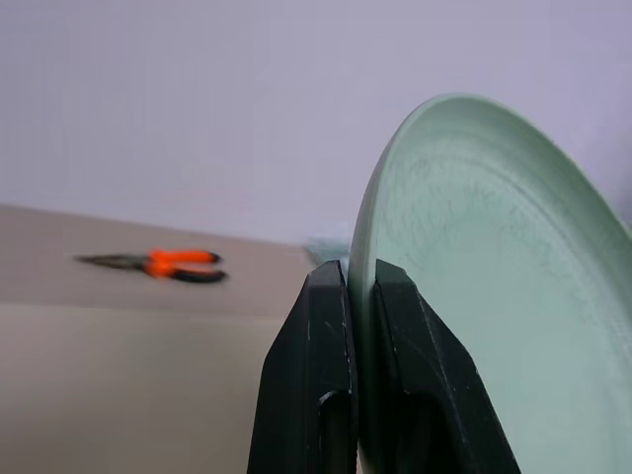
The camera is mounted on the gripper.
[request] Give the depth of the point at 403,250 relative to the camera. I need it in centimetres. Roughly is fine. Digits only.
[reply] 13
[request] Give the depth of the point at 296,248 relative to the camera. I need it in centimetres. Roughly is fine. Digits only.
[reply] 69
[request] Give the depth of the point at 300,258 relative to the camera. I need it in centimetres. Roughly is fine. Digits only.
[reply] 69
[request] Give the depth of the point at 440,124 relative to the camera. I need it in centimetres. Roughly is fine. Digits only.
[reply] 15
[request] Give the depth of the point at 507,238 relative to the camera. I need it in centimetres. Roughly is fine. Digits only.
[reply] 18
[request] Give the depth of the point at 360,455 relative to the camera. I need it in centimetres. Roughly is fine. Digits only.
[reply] 7
